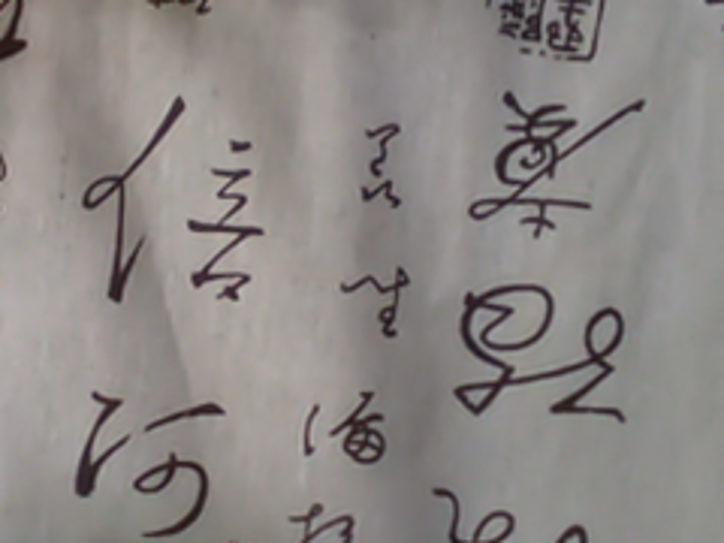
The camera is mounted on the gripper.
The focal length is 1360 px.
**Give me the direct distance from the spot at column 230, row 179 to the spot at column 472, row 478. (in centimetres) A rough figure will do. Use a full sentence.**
The distance from the spot at column 230, row 179 to the spot at column 472, row 478 is 9 cm.

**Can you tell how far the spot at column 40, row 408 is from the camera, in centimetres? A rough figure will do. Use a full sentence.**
The depth of the spot at column 40, row 408 is 31 cm.

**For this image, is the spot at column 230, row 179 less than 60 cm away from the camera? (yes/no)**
yes

